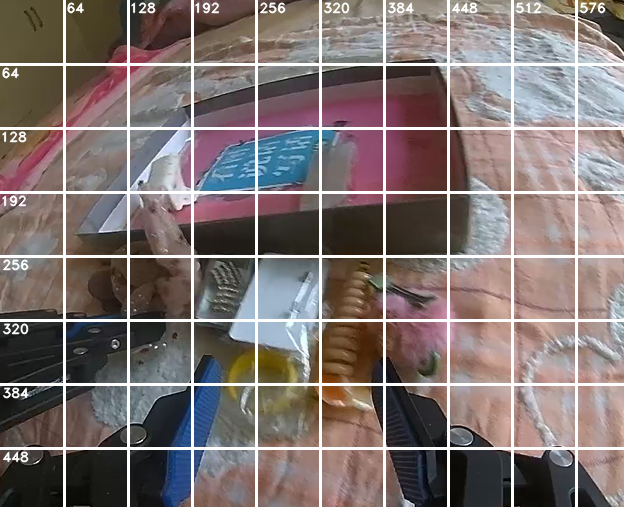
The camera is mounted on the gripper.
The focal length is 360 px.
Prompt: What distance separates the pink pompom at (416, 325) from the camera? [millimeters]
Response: The pink pompom at (416, 325) sits 149 millimetres from the camera.

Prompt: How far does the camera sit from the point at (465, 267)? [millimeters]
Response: The camera sees the point at (465, 267) at a depth of 188 millimetres.

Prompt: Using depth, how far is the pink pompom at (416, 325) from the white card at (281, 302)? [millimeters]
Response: The estimated distance from the white card at (281, 302) to the pink pompom at (416, 325) is 71 millimetres.

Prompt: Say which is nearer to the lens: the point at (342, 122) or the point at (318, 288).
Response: Looking at the point at (342, 122) and the point at (318, 288), what sits nearer the lens is the point at (318, 288).

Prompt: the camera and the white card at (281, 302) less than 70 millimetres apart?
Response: no

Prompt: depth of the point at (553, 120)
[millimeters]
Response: The z-distance from the camera to the point at (553, 120) is 259 millimetres.

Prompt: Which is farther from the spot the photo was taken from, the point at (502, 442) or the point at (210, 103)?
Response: Between the point at (210, 103) and the point at (502, 442), the one that lies farther from the camera is the point at (210, 103).

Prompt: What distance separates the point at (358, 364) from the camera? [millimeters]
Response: From where the picture was taken, the point at (358, 364) is about 168 millimetres away.

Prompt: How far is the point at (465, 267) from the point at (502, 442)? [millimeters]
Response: Taking depth into account, the point at (465, 267) and the point at (502, 442) are 97 millimetres apart.

